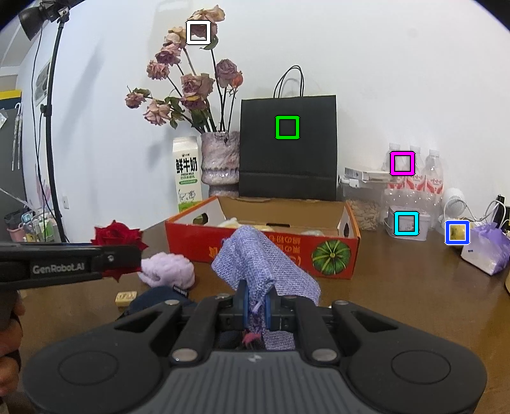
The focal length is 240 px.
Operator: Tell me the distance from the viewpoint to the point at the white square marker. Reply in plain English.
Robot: Around 35.2cm.
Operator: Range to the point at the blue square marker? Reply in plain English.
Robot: Roughly 39.4cm.
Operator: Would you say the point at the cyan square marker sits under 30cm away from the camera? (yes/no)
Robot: no
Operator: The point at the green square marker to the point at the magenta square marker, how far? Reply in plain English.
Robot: That's roughly 32.7cm.
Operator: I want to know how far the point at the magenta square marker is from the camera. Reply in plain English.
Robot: The camera is 53.1cm from the point at the magenta square marker.
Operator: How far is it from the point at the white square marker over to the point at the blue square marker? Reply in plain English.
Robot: approx 71.3cm
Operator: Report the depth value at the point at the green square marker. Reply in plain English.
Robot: Estimated at 53.6cm.
